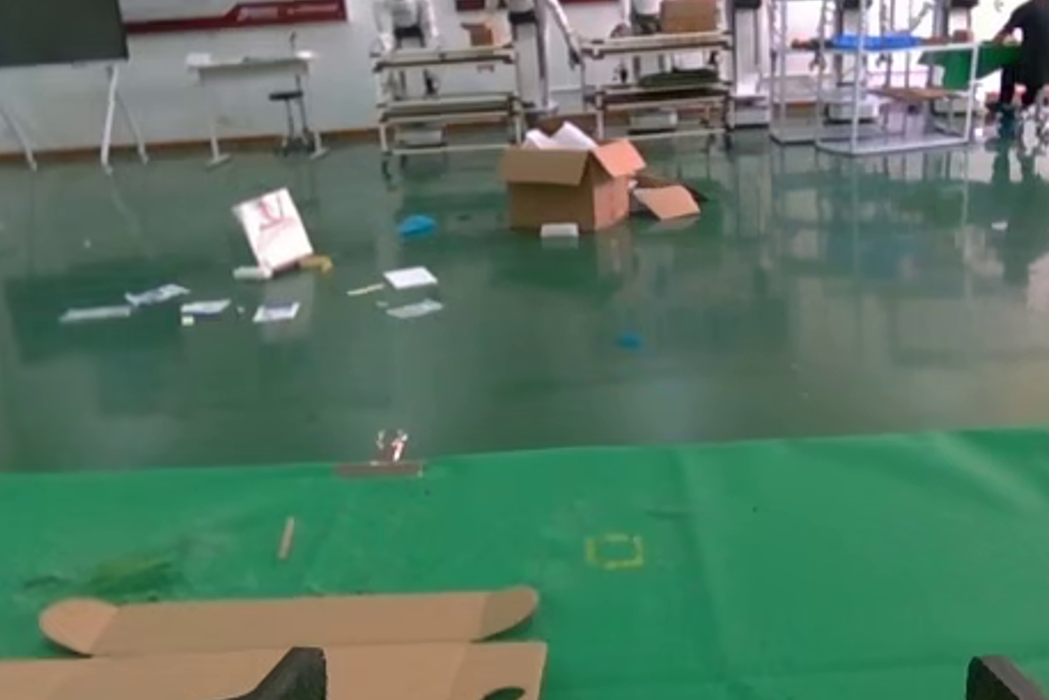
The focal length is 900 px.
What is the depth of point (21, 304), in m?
3.886
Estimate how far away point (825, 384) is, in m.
2.862
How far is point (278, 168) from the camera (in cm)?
658.8
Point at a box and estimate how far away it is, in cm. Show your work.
Location: (554, 187)
Edge pixels: (509, 190), (628, 184)
Apparent span = sqrt((628 - 509)^2 + (190 - 184)^2) = 119 px
Actual span: about 58.7 cm
Depth = focal length * actual span / apparent span = 900 * 58.7 / 119 = 443.9 cm
